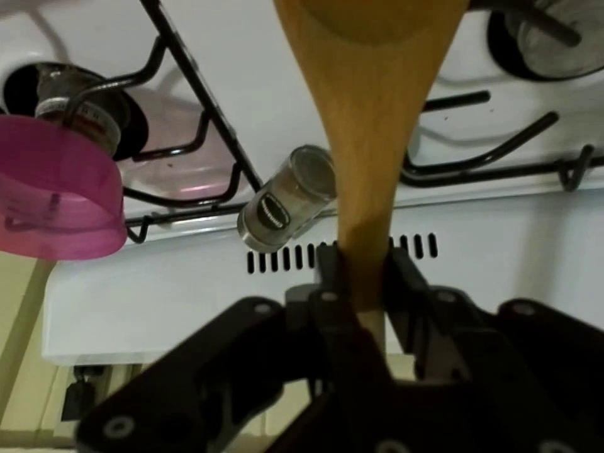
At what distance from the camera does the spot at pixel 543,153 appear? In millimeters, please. 343 mm
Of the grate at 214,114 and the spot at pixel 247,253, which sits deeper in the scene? the spot at pixel 247,253
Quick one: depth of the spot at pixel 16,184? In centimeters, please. 24.1 cm
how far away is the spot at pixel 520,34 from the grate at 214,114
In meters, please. 0.184 m
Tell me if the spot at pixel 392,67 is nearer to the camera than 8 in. yes
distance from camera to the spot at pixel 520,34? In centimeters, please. 26.3 cm
